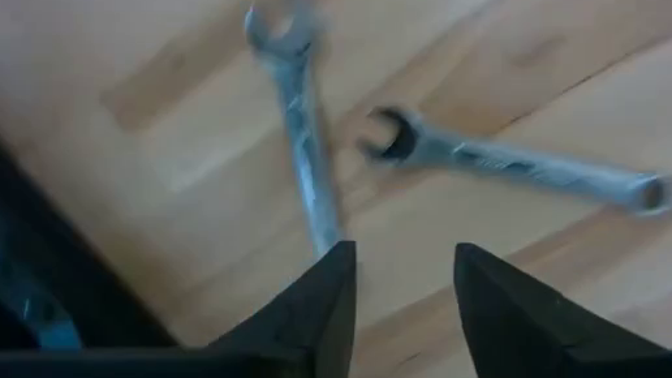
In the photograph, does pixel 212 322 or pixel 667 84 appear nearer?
pixel 667 84

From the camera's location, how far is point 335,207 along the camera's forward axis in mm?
161

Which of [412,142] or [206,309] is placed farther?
[206,309]

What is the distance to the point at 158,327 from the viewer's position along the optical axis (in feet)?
0.61

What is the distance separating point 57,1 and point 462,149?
146mm

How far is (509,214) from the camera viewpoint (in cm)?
15.4

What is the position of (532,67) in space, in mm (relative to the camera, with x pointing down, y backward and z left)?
(-41, -136, -65)

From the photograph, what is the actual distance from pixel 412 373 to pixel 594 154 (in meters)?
0.12

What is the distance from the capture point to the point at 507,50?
0.14 metres

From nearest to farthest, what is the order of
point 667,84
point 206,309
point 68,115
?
point 667,84 < point 68,115 < point 206,309

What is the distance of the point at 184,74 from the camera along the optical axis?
5.91 inches

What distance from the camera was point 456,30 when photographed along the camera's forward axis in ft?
0.44

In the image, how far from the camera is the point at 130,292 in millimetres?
183

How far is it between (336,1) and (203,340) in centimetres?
14.9

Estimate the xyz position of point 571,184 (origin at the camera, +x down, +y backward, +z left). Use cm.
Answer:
(-0.2, -14.7, -8.5)

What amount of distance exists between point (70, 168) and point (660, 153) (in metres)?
0.22

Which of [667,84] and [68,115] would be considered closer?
[667,84]

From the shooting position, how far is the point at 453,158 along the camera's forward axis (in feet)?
0.49

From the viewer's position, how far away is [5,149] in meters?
0.17

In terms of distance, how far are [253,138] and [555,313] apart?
11.7 centimetres

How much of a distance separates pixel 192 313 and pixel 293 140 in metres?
0.09

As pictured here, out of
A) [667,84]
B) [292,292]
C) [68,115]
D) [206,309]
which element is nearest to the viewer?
[292,292]

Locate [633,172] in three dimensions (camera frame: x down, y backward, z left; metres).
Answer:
(-0.006, -0.143, -0.107)
